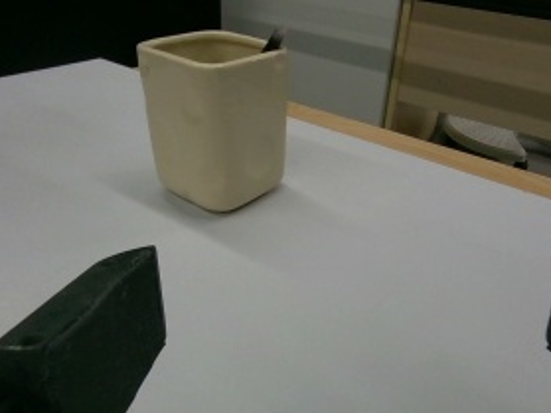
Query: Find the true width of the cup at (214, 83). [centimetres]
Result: roughly 9.5 cm
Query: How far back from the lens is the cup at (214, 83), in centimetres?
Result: Around 25.3 cm.
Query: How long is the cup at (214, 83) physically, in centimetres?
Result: 13.4 cm.
